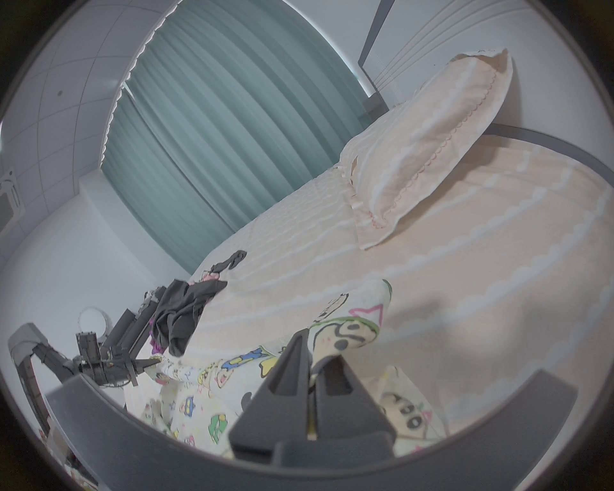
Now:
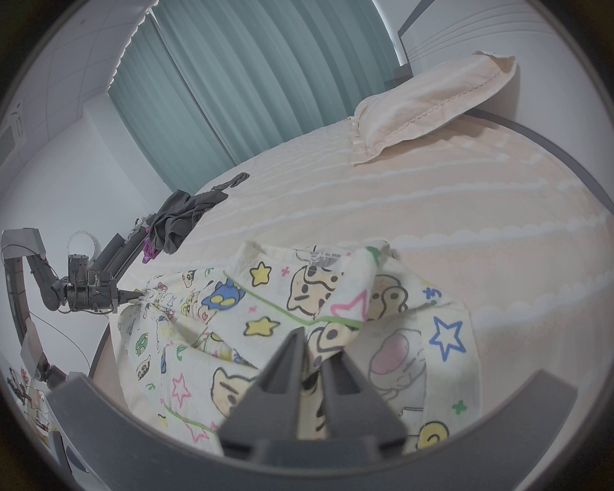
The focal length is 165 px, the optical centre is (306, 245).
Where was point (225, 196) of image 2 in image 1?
[224, 284]
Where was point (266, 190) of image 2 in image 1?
[265, 287]
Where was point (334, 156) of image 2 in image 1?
[335, 231]
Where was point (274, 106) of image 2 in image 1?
[259, 167]
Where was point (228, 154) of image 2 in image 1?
[224, 222]
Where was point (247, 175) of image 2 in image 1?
[244, 254]
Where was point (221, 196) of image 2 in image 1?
[219, 284]
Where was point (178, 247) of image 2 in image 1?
[184, 350]
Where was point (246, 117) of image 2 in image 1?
[235, 183]
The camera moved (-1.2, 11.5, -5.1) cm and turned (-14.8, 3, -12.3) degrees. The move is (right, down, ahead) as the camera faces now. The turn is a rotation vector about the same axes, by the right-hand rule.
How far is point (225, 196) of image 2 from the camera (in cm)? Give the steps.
Match in image 1: (224, 284)
Lens distortion: too large to triangulate
Depth ~ 56.4 cm
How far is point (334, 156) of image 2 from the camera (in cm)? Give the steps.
Match in image 1: (335, 231)
Lens distortion: too large to triangulate
Depth ~ 36.6 cm
